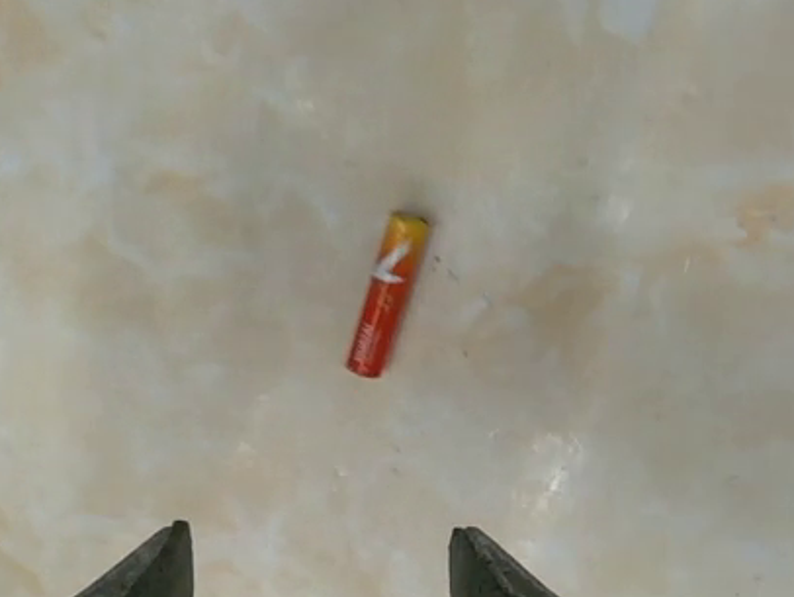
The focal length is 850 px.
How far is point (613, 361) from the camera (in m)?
0.208
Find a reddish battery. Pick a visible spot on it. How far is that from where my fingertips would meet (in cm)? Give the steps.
Where the fingertips would meet: at (320, 543), depth: about 14.9 cm
Reddish battery: at (388, 296), depth: about 21.8 cm
Ahead = object depth - fingertip depth = 21.8 - 14.9 = 6.9 cm
Right of the fingertips: about 1.6 cm
Down from the fingertips: about -5.4 cm
Straight-line distance = sqrt(ahead^2 + right^2 + down^2) = sqrt(6.9^2 + 1.6^2 + (-5.4)^2) = 8.9 cm
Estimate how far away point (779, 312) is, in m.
0.190
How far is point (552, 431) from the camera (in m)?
0.218
